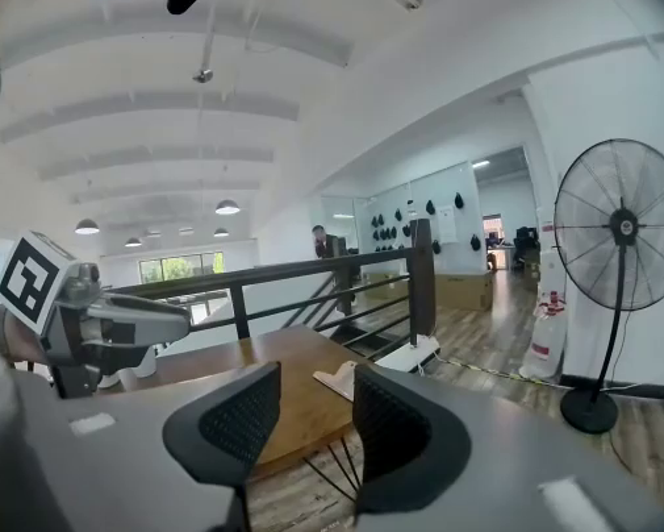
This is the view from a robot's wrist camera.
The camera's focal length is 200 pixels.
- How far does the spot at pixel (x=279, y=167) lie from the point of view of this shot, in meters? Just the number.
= 4.019
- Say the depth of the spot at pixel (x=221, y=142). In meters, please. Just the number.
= 3.313
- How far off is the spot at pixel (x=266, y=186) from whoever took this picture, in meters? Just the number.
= 4.778
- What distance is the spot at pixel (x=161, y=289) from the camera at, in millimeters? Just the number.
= 680
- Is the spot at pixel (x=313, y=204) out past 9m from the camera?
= No.
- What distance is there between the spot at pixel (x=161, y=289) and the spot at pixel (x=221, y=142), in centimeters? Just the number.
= 399.0
